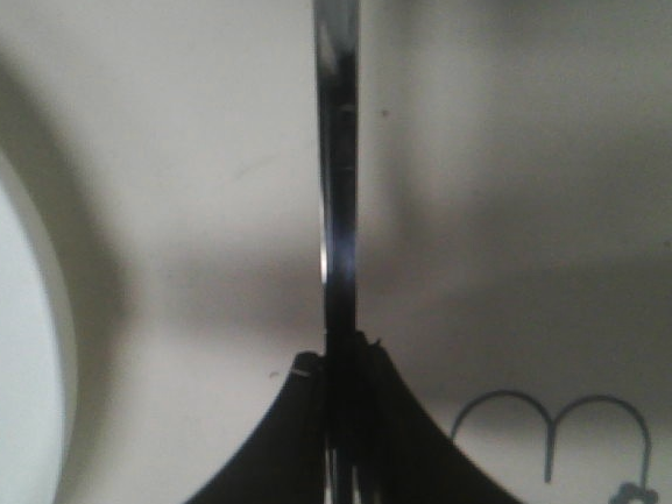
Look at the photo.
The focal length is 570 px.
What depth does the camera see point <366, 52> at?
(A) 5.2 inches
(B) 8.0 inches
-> A
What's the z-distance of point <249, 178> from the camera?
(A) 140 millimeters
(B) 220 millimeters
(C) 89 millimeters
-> A
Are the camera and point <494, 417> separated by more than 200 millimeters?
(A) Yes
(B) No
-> B
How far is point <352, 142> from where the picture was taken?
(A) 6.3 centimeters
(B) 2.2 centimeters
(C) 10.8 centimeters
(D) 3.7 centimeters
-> C
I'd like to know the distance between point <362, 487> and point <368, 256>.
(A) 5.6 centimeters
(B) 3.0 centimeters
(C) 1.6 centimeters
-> A
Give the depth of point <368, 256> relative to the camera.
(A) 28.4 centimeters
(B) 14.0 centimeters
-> B
